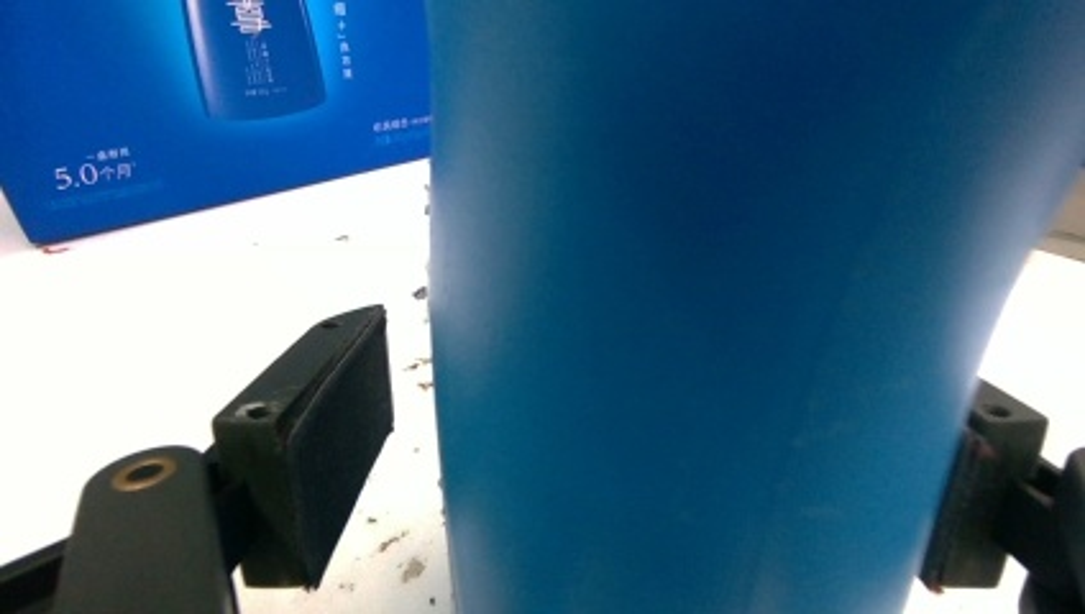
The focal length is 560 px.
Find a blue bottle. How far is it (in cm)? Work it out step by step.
Position in the image: (249, 34)
Endpoints: (196, 63), (312, 47)
Apparent size = √((312 − 196)² + (63 − 47)²) = 117 px
Actual size ≈ 6.1 cm
Distance = focal length × actual size ÷ apparent size = 560 × 6.1 ÷ 117 = 29.2 cm
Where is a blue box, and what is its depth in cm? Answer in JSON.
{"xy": [185, 106], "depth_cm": 28.8}
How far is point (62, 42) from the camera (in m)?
0.247
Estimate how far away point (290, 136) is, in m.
0.330
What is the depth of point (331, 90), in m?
0.335
